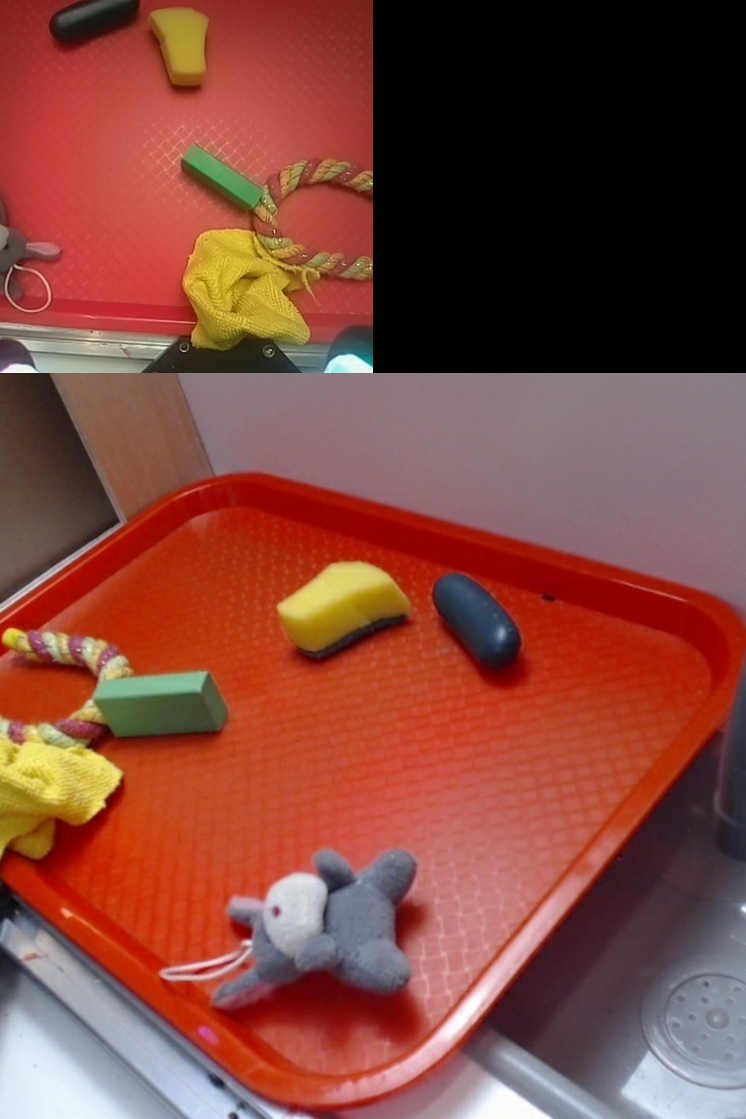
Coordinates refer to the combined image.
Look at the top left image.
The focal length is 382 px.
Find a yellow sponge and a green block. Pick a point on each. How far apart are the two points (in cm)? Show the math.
Yellow sponge: pixel (181, 46), depth ≈ 27.9 cm
Green block: pixel (221, 178), depth ≈ 26.5 cm
Offset across the image ≈ 10.4 cm
Depth offset = 27.9 - 26.5 = 1.4 cm
Total distance = √(offset across the image² + depth offset²) = √(10.4² + 1.4²) = 10.5 cm
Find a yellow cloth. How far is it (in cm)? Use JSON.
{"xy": [242, 291], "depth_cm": 25.3}
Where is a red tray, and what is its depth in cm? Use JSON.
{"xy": [110, 136], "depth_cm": 30.5}
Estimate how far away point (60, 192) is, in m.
0.303
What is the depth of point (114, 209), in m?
0.299
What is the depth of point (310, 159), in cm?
29.1
